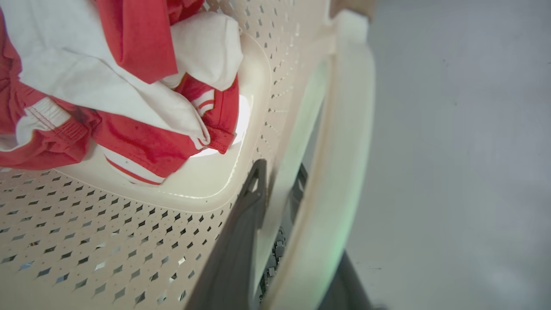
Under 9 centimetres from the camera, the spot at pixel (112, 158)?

no

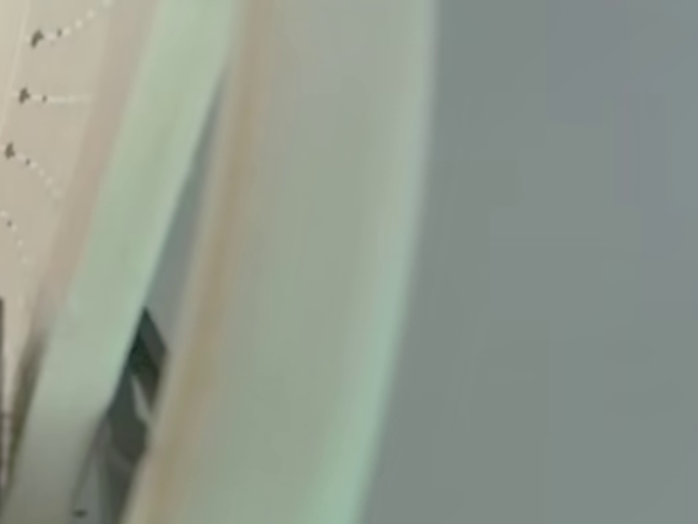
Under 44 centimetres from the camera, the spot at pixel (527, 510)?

no

